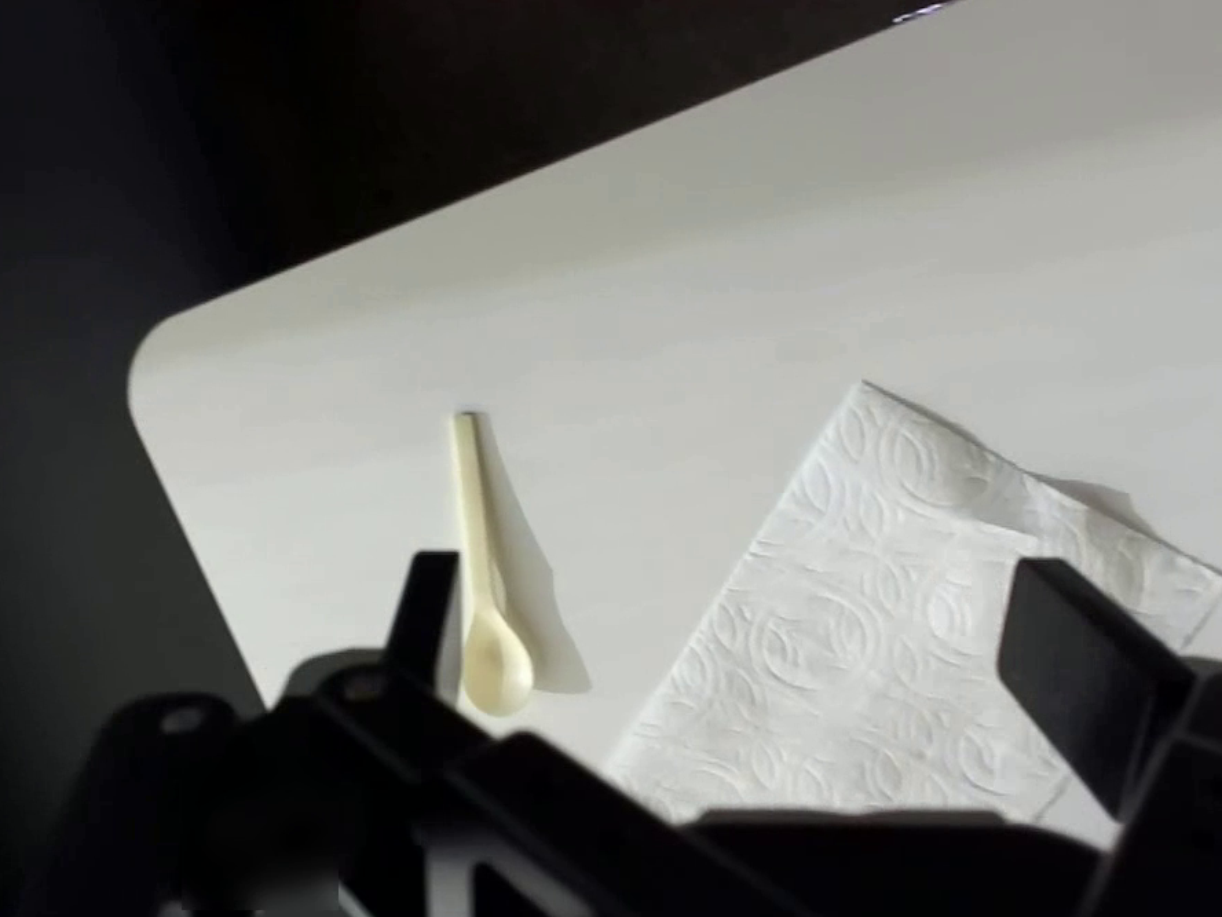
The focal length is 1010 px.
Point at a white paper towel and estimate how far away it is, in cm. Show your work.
Location: (827, 707)
Endpoints: (739, 562), (1065, 773)
Span in the image = √((1065 - 739)² + (773 - 562)²) = 388 px
Real span ≈ 17.6 cm
Distance = focal length · real span / span in the image = 1010 · 17.6 / 388 = 45.8 cm
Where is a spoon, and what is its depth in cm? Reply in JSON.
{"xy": [497, 658], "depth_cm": 48.1}
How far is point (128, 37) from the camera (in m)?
0.683
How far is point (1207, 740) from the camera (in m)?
0.100
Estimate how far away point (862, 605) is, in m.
0.446
